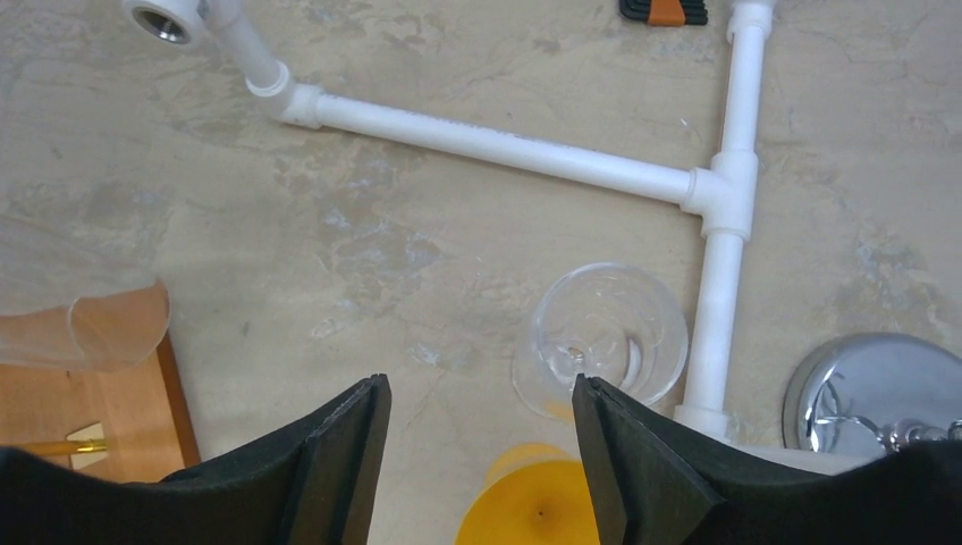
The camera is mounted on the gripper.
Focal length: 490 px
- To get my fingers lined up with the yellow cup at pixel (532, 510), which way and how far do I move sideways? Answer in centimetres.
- right: 2.0 centimetres
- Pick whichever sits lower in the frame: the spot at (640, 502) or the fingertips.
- the spot at (640, 502)
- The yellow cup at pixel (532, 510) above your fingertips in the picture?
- no
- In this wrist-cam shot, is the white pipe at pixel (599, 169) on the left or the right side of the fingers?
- right
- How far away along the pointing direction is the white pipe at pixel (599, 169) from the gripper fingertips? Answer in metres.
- approximately 0.247 metres
